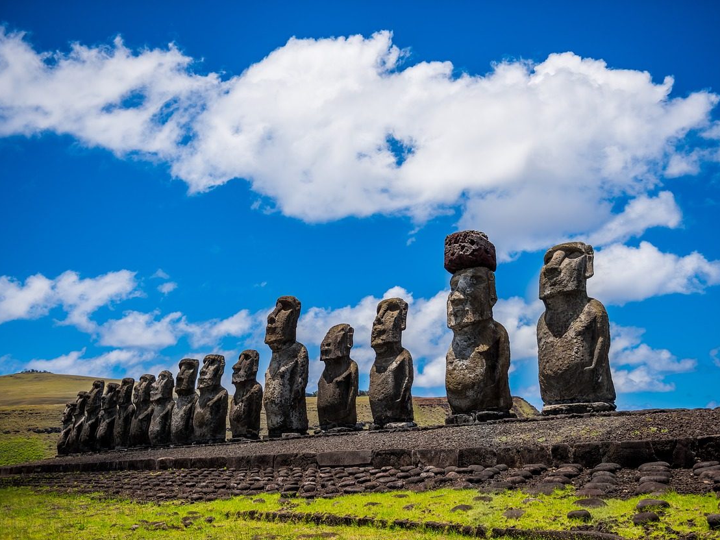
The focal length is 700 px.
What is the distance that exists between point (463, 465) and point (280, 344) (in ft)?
36.6

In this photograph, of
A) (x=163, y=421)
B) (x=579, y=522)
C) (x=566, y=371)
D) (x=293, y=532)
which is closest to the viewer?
(x=579, y=522)

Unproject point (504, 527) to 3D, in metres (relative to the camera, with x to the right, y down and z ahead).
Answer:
(1.44, 2.58, 6.94)

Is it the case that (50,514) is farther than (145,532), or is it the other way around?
(50,514)

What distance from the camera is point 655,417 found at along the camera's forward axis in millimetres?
9972

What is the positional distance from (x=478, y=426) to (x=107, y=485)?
28.3 ft

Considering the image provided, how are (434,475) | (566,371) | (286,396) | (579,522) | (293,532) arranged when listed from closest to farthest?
(579,522) < (293,532) < (434,475) < (566,371) < (286,396)

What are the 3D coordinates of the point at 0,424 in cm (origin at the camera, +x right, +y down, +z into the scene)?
(-2338, 1005, 4552)

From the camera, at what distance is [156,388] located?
25922 mm

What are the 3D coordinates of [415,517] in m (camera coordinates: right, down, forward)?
(0.63, 2.81, 7.88)

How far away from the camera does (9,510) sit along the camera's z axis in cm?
1128

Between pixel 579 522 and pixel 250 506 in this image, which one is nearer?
pixel 579 522

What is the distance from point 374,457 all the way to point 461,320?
14.4ft

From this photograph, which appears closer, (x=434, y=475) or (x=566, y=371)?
(x=434, y=475)

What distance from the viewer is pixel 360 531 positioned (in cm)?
780

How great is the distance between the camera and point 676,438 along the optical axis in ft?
27.2

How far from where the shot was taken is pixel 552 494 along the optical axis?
310 inches

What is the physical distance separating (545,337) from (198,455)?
865cm

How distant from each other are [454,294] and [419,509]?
7.40 m

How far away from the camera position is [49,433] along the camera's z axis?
40060 mm

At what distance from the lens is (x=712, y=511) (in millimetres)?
6423

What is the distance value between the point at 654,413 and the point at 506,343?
4.64 meters

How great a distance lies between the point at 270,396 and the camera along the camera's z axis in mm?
19730
